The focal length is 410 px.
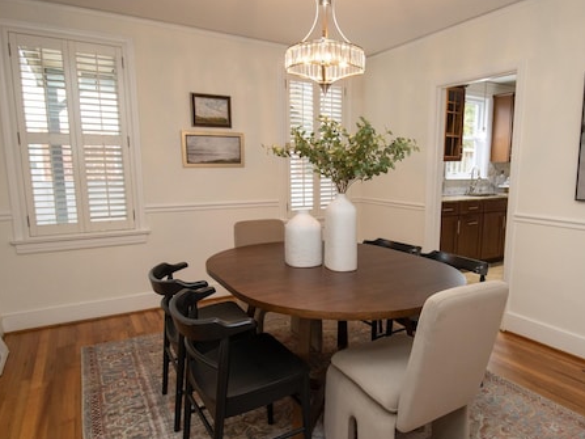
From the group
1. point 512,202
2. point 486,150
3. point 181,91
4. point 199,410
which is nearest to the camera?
point 199,410

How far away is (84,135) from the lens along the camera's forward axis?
11.8 feet

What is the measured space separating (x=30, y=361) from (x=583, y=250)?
3932 mm

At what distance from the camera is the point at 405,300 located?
66.5 inches

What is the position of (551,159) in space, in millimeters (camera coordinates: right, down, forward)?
(1893, -439, 2840)

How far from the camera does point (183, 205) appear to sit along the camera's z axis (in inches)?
159

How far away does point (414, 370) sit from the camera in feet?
4.58

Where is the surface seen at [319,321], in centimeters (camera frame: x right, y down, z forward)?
(18, 63, 251)

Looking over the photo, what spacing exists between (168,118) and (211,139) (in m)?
0.42

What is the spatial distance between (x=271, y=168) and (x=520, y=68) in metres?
2.47

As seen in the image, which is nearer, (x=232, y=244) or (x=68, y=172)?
(x=68, y=172)

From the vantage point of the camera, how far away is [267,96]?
4287 millimetres

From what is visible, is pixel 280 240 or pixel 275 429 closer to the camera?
pixel 275 429

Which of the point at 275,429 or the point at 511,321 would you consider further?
the point at 511,321

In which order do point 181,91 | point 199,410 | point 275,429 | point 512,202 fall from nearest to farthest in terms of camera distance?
point 199,410 < point 275,429 < point 512,202 < point 181,91

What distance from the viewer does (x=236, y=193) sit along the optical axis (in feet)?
14.0

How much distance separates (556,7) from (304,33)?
2100 millimetres

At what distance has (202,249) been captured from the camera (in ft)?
13.7

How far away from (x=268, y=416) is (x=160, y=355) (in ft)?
3.82

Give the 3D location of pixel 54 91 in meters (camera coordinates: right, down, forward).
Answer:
(-1.88, -1.01, 3.50)

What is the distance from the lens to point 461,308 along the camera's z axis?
135 cm

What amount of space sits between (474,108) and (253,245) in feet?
15.0

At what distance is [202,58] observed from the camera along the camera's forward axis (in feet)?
13.0
